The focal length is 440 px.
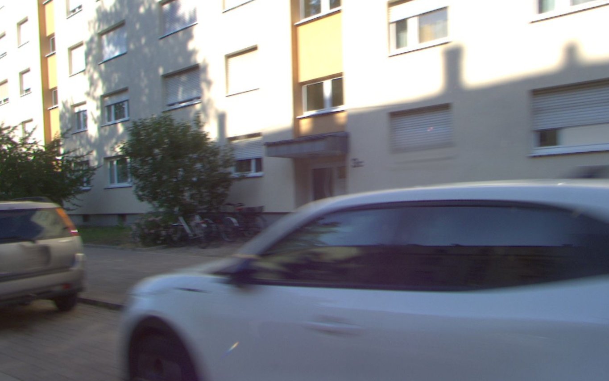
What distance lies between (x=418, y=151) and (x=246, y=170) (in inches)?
232

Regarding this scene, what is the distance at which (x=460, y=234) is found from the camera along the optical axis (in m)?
1.80

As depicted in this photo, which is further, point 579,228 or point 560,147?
point 560,147

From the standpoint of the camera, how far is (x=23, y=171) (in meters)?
18.2

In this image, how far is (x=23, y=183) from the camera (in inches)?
726

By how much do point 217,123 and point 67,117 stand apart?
474 inches

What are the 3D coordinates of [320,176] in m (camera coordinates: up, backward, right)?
(0.43, -14.63, 0.55)

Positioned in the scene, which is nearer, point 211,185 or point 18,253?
point 18,253

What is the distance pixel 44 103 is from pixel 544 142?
84.2 feet

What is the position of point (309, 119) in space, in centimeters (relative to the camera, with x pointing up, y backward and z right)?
(211, -1364, 18)

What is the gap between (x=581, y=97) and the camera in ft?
28.5

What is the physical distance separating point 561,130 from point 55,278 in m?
9.87

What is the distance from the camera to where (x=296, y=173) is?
1369 cm

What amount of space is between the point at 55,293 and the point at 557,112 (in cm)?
955

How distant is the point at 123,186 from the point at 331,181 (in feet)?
33.7

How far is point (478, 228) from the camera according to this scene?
176cm

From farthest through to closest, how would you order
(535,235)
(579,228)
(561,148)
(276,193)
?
(276,193), (561,148), (535,235), (579,228)

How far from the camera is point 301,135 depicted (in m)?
13.8

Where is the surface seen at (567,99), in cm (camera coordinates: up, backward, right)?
(185, -888, 553)

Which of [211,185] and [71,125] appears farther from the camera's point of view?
[71,125]

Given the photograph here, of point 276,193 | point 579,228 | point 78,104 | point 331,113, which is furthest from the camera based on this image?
point 78,104

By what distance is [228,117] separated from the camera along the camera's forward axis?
15.6 meters

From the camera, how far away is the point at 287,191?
1379cm
